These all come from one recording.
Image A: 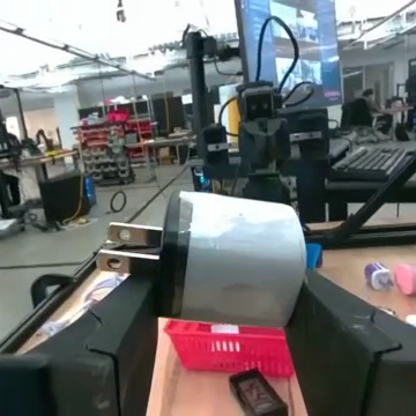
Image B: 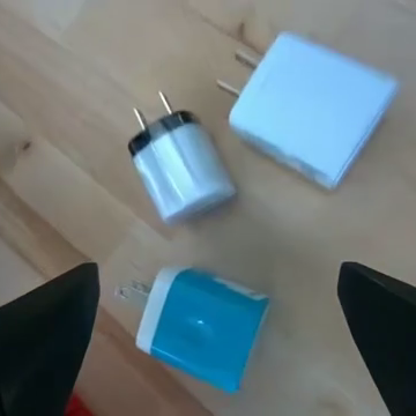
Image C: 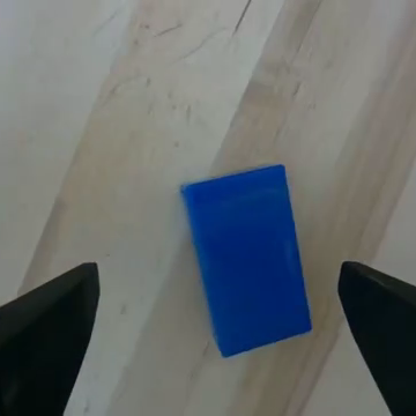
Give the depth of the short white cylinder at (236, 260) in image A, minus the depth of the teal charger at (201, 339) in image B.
-2.9 cm
